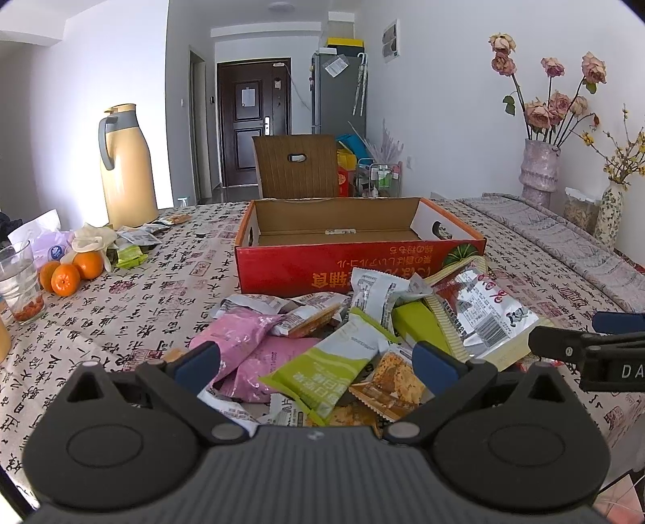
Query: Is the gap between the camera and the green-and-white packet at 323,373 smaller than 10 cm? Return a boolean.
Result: False
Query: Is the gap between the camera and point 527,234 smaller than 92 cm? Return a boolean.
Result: True
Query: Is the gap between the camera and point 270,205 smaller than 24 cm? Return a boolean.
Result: False
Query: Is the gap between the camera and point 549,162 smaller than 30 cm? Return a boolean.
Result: False
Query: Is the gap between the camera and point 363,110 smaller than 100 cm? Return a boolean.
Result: False
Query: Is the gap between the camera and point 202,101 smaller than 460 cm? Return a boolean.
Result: True
